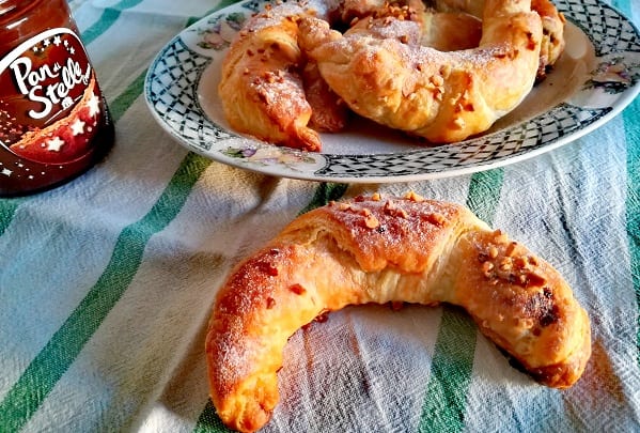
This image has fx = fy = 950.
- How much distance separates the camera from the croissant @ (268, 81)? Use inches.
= 18.2
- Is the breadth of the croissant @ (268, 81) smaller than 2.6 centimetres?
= Nope.
